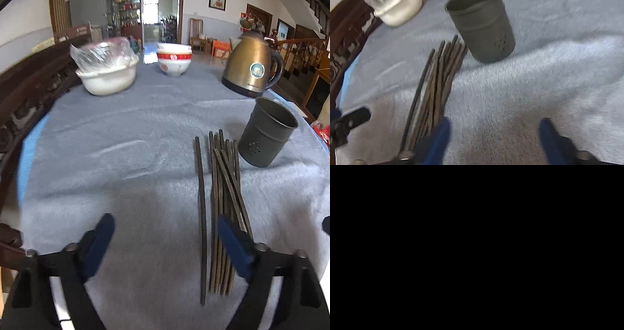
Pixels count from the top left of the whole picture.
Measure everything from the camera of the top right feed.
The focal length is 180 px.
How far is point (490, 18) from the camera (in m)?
0.208
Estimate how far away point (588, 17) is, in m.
0.268
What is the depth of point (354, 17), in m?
0.522
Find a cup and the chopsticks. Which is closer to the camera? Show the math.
Cup: at (482, 22), depth: about 21.0 cm
Chopsticks: at (435, 89), depth: about 26.0 cm
Compare the depths: 21.0 < 26.0
Answer: cup
